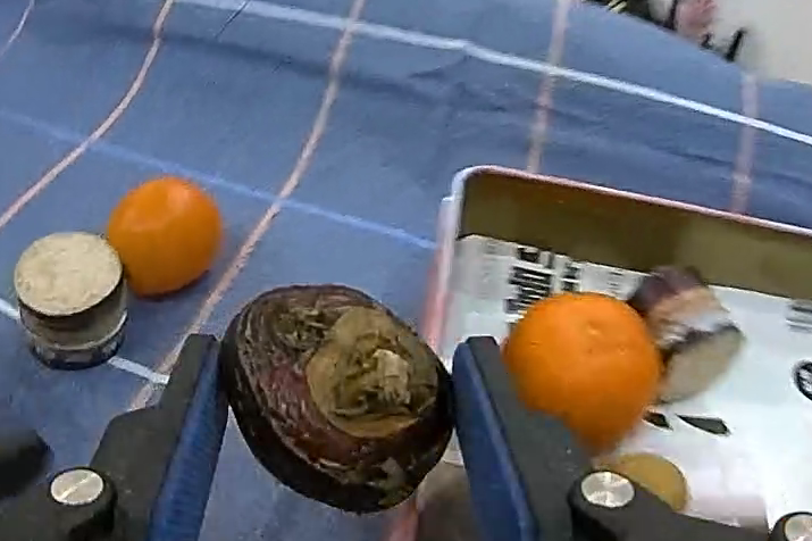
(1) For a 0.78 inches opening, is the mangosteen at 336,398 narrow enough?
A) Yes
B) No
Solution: B)
